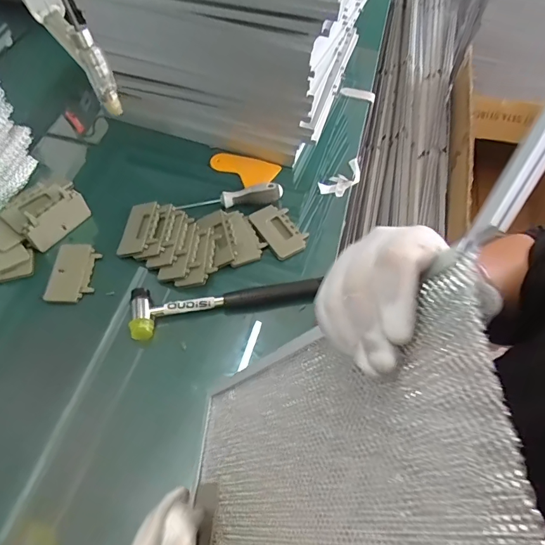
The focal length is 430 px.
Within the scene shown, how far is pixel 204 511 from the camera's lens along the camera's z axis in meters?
0.384

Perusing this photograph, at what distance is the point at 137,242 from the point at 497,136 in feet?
2.920

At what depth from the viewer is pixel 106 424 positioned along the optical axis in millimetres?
1033

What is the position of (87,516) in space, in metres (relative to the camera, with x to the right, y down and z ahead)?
(-0.405, 0.534, 0.943)

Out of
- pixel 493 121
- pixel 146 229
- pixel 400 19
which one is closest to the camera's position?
pixel 146 229

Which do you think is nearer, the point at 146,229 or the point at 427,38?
the point at 146,229

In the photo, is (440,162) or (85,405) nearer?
(440,162)

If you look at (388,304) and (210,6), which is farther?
(210,6)

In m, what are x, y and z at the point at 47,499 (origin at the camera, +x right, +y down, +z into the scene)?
(-0.478, 0.483, 0.918)

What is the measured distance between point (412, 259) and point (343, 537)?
243mm

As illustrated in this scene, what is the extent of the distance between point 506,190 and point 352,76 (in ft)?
3.690

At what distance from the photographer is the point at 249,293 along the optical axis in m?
0.526

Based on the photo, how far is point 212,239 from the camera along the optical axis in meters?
0.573

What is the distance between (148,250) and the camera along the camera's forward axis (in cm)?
55.7

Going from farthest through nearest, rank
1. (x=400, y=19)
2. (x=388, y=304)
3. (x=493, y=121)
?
(x=400, y=19) → (x=493, y=121) → (x=388, y=304)

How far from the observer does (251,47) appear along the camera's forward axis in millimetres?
523

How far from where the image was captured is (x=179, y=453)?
1.111 metres

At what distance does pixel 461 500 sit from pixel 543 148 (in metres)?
0.227

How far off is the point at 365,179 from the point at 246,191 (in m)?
0.426

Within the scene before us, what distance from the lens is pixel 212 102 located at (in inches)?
24.92

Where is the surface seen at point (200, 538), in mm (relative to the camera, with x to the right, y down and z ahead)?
(-62, 228, 370)

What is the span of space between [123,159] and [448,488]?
69.7 centimetres

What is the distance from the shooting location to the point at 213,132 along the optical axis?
0.671 m
